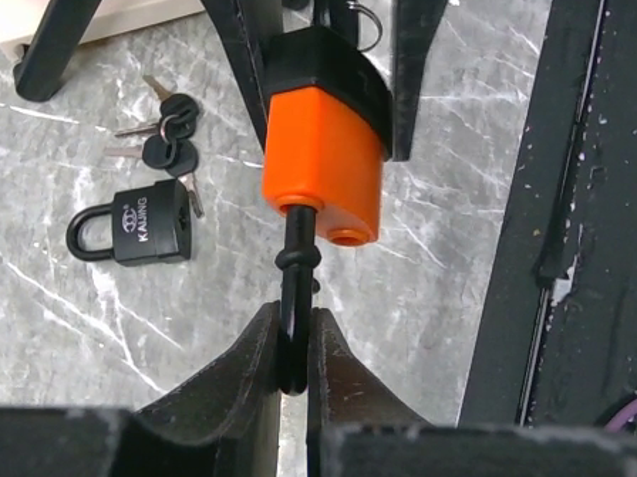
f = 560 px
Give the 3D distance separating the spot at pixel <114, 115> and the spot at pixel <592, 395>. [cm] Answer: 39.5 centimeters.
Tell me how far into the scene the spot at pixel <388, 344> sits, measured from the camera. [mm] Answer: 365 millimeters.
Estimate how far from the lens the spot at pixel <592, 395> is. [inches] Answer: 13.4 inches.
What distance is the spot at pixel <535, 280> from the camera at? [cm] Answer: 37.2 centimeters.
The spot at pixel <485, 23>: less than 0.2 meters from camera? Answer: No.
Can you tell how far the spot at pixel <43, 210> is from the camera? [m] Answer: 0.420 meters.
